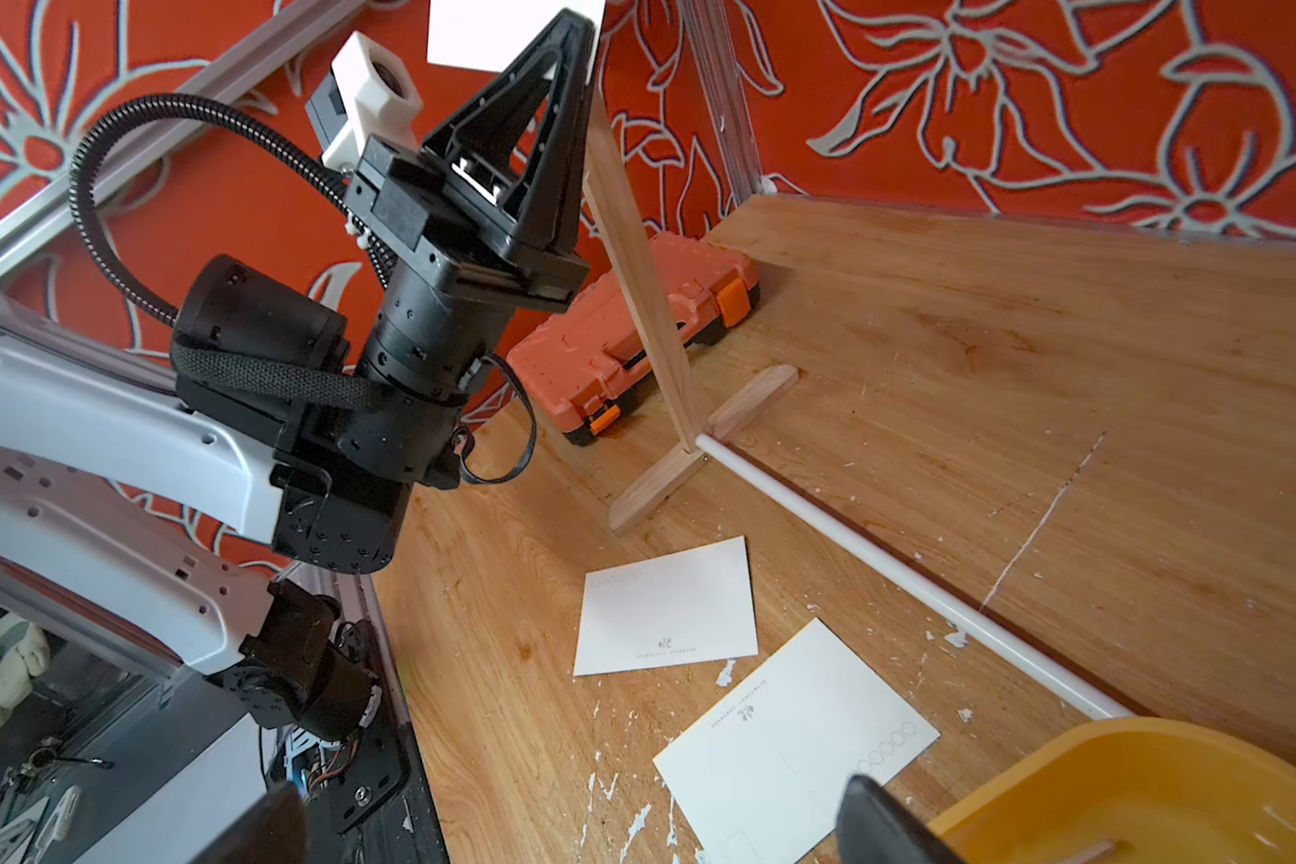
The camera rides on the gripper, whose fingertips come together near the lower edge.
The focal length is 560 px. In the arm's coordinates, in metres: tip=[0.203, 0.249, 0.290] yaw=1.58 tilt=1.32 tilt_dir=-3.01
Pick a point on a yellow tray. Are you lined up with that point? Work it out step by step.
Yellow tray: at (1238, 858)
Spot straight below the gripper: below the picture
Gap right in the picture ≈ 0.178 m
Gap up in the picture ≈ 0.043 m
Picture right, in the arm's axes = (cos(yaw), sin(yaw)) = (cos(1.58), sin(1.58)) = (-0.009, 1.000)
Picture up, in the arm's axes = (-sin(yaw), cos(yaw)) = (-1.000, -0.009)
Move = gap right × picture right + gap up × picture up = 0.178 × (-0.009, 1.000) + 0.043 × (-1.000, -0.009) = (-0.045, 0.178) m
Goal = tip + move = (0.203, 0.249) + (-0.045, 0.178) = (0.158, 0.427) m
Distance to move = √((-0.045)² + 0.178²) = 0.184 m
Lined up (within 0.02 m)? 0.184 ≥ 0.02, so no
